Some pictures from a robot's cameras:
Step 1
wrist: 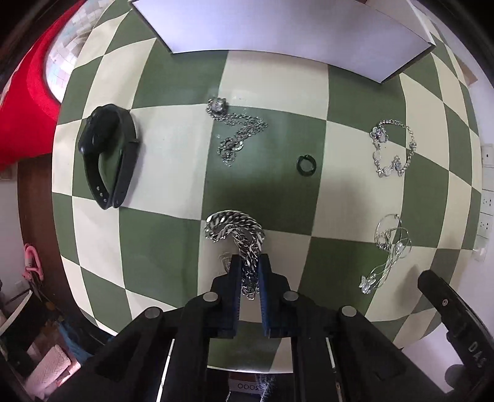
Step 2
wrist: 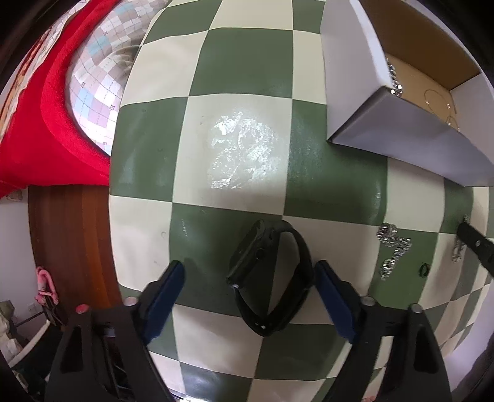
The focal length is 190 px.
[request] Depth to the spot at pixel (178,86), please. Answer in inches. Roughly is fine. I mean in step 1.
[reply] 4 in
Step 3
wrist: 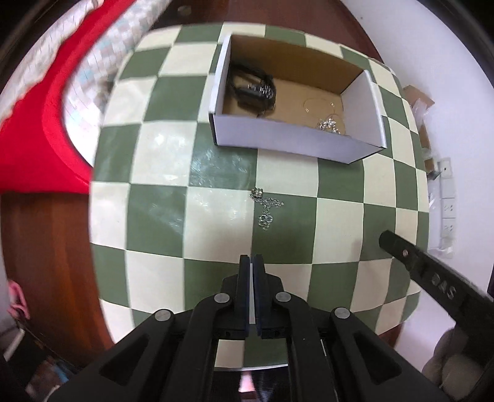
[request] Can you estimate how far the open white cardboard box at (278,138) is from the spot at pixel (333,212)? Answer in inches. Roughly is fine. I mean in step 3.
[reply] 5 in
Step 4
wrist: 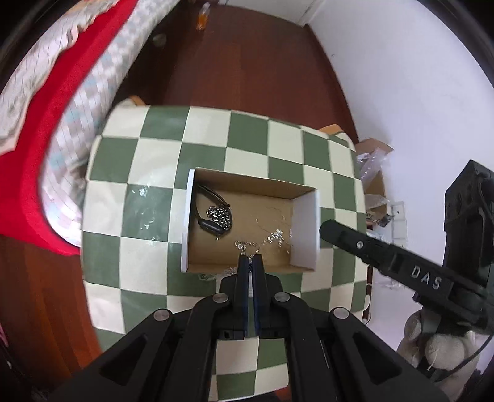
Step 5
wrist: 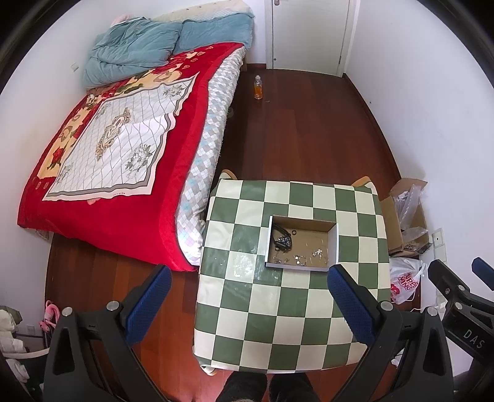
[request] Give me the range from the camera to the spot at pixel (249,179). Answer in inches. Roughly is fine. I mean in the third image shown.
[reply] 8 in
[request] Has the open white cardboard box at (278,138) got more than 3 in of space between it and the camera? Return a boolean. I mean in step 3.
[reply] true
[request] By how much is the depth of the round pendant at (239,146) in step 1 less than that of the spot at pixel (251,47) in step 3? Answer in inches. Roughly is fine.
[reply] 2 in
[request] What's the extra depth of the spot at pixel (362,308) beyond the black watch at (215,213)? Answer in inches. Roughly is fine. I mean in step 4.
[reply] 3 in
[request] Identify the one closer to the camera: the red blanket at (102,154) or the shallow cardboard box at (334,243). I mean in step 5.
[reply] the shallow cardboard box
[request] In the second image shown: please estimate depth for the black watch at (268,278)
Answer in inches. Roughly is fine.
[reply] 5 in
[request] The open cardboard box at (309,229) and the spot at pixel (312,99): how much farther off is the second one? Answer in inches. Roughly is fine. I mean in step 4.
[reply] 30 in
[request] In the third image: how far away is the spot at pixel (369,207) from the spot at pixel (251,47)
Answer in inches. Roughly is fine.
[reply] 10 in
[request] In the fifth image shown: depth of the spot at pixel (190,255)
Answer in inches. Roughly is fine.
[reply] 23 in
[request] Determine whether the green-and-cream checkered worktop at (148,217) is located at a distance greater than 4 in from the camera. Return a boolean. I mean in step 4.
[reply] true
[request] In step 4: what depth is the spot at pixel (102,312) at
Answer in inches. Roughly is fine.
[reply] 8 in
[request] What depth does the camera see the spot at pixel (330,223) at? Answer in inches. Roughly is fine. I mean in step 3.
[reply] 9 in
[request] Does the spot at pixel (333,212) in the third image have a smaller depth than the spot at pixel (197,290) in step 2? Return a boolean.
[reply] false
